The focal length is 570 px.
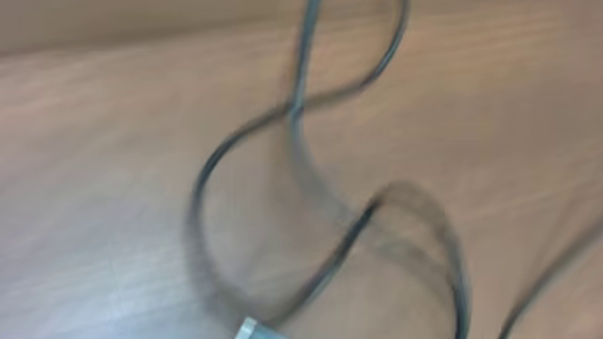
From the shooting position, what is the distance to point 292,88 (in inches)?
14.54

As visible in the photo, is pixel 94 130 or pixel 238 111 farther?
pixel 238 111

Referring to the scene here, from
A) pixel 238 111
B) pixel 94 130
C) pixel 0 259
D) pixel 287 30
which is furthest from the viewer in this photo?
pixel 287 30

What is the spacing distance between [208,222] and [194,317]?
0.05m

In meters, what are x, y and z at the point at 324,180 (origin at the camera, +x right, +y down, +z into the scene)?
(0.014, 0.007, 0.348)

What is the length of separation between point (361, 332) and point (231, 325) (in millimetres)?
73

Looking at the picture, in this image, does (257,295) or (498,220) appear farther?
(498,220)

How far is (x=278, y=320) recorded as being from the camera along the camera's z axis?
308 mm

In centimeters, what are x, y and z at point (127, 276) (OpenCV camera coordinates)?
(-9.1, 5.6, 30.1)

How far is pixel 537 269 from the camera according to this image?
1.171 feet

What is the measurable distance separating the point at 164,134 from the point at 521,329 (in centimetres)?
24.4

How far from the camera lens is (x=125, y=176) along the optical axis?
322mm

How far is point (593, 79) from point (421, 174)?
7.10 inches

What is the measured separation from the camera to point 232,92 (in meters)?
0.36

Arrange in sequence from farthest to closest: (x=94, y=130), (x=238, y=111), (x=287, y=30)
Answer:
(x=287, y=30), (x=238, y=111), (x=94, y=130)

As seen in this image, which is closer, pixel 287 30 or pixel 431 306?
pixel 431 306

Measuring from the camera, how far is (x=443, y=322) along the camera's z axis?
1.078ft

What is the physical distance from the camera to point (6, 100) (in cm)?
32.4

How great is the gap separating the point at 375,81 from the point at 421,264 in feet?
0.42

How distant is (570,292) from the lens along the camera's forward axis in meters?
0.36

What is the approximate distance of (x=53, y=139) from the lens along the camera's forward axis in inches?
12.65

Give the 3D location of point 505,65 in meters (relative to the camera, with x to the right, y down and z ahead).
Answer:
(0.151, -0.077, 0.419)

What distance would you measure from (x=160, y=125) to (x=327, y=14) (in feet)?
0.47
